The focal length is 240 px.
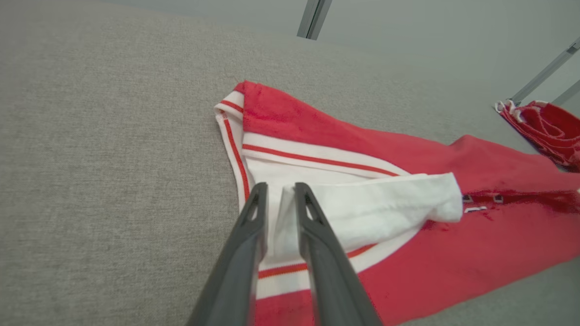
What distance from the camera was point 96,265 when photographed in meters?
0.12

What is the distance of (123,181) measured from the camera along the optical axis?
14.6 cm

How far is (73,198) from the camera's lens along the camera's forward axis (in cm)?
13.2

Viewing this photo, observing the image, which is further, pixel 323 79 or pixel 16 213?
pixel 323 79

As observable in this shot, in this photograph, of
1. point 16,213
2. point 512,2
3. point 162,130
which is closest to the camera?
point 16,213

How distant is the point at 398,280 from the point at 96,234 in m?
0.18

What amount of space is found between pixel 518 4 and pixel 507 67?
27.2cm

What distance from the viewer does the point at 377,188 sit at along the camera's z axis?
150 mm

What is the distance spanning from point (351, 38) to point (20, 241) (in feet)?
2.52

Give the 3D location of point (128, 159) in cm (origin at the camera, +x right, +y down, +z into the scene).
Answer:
(-10.5, -0.2, 15.4)

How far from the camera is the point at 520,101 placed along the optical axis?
1.00 meters

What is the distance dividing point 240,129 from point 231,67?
102 millimetres

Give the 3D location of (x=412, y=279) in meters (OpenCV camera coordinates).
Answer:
(0.079, 0.076, 0.160)

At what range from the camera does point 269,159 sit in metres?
0.17

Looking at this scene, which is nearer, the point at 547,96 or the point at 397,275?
the point at 397,275

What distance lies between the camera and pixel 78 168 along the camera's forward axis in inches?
5.59

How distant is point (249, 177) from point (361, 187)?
2.93 inches

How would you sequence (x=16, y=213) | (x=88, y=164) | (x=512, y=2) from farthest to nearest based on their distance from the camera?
(x=512, y=2) → (x=88, y=164) → (x=16, y=213)

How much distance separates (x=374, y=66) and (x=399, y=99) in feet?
0.30

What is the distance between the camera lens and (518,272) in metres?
0.20

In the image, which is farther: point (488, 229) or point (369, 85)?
point (369, 85)

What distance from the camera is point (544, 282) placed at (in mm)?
216

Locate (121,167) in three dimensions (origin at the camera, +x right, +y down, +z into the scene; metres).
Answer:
(-0.106, 0.003, 0.150)
